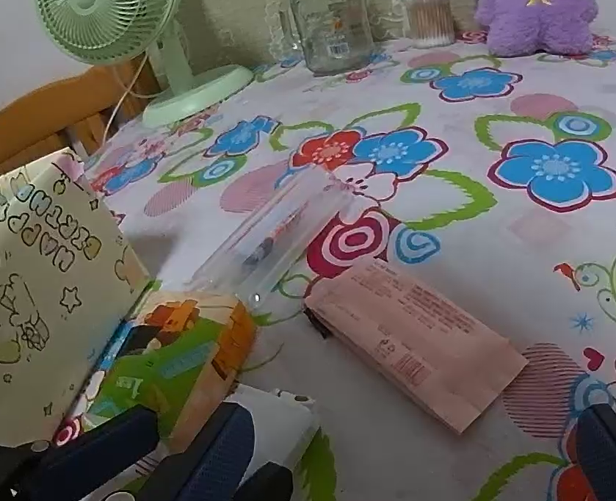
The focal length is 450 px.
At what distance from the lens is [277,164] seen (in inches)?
13.44

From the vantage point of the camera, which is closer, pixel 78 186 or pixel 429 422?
pixel 429 422

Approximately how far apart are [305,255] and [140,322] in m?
0.092

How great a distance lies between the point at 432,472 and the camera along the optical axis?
127 mm

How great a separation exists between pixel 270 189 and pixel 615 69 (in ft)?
1.117

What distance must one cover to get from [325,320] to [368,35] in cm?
41.8

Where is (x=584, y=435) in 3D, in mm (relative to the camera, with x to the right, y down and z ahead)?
(68, 47, 91)

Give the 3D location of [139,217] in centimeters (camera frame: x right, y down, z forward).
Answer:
(-14.1, -2.9, 35.7)

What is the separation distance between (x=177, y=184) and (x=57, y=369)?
0.693 ft

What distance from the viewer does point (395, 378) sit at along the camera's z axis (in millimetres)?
154

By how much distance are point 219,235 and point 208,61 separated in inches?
20.75

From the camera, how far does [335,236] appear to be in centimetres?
24.4

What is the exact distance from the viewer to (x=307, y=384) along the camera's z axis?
6.79 inches

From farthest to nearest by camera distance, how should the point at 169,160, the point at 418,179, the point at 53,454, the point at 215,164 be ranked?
the point at 169,160
the point at 215,164
the point at 418,179
the point at 53,454

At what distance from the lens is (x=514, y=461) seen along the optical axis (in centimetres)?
11.9

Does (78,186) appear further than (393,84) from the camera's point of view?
No

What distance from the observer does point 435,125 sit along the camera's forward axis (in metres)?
0.316

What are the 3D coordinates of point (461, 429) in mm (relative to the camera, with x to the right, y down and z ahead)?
(48, 58, 132)

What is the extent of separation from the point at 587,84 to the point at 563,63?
0.227 feet

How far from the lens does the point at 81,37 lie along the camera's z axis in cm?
46.9

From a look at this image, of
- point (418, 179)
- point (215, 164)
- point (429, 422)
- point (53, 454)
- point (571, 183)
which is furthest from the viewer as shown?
point (215, 164)

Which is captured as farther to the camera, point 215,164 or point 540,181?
point 215,164

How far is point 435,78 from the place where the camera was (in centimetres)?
40.3
